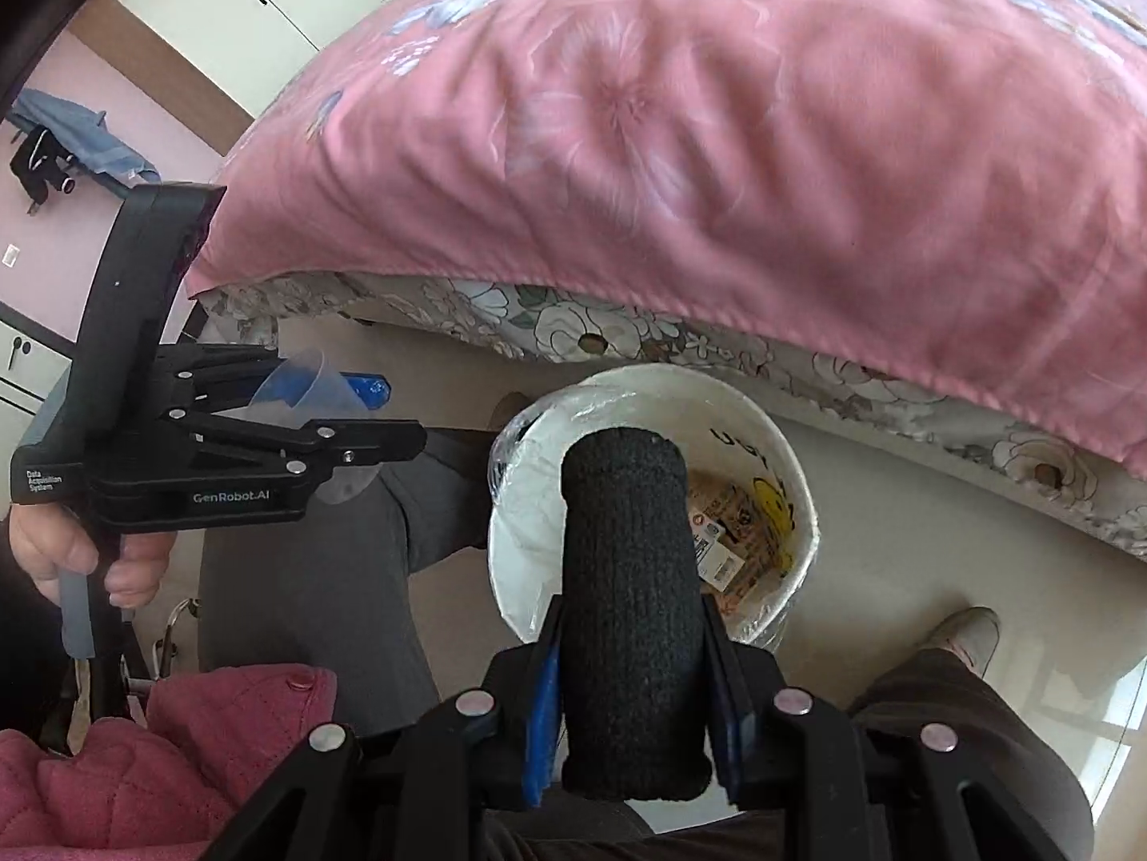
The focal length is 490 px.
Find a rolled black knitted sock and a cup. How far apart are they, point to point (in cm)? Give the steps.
Rolled black knitted sock: at (628, 609), depth ≈ 9.8 cm
Cup: at (311, 382), depth ≈ 18.7 cm
Offset in the image plane ≈ 16.4 cm
Depth offset = 18.7 − 9.8 = 8.9 cm
Straight-line distance = √(offset in the image plane² + depth offset²) = √(16.4² + 8.9²) = 18.7 cm
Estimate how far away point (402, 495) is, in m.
0.40
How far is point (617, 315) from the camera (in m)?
0.36
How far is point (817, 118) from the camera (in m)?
0.14
